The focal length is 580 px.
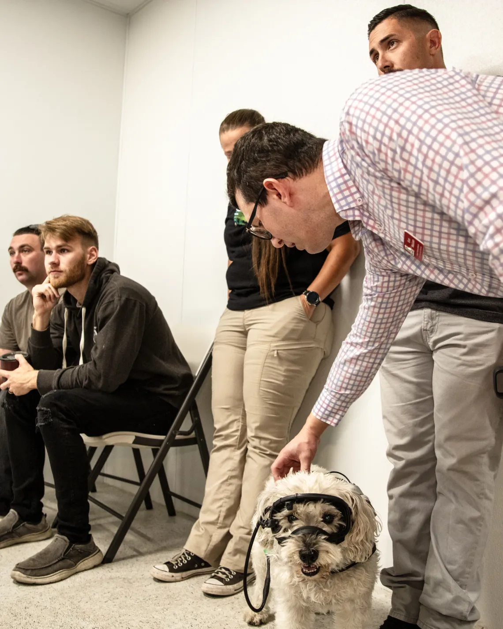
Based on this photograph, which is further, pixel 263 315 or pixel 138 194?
pixel 138 194

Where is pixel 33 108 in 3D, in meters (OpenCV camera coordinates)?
(-1.28, -1.21, 3.41)

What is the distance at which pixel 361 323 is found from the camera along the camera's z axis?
4.45 ft

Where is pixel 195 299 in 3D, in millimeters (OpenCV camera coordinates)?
(-287, -75, 2979)

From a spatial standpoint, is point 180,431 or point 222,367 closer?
point 222,367

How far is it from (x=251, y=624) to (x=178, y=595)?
1.01ft

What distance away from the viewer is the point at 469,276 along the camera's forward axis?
40.8 inches

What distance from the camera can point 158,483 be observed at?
9.87 feet

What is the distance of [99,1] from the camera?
3.61 meters

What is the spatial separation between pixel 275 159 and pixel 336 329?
1194 mm

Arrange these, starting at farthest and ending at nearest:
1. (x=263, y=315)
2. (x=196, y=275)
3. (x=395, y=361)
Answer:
1. (x=196, y=275)
2. (x=263, y=315)
3. (x=395, y=361)

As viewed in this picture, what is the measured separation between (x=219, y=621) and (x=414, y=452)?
0.77 m

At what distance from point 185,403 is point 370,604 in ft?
3.56

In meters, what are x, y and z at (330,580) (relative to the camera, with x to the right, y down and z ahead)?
(0.18, 0.62, 1.34)

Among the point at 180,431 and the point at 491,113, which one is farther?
the point at 180,431

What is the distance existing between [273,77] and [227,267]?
887 mm

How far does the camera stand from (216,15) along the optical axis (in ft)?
9.84

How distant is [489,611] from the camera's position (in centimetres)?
167

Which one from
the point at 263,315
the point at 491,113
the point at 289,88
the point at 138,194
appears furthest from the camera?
the point at 138,194

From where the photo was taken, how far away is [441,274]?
109 cm

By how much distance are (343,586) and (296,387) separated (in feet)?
2.69

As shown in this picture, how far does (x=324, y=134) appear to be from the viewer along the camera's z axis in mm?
2309

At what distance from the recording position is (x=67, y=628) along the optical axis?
166 centimetres
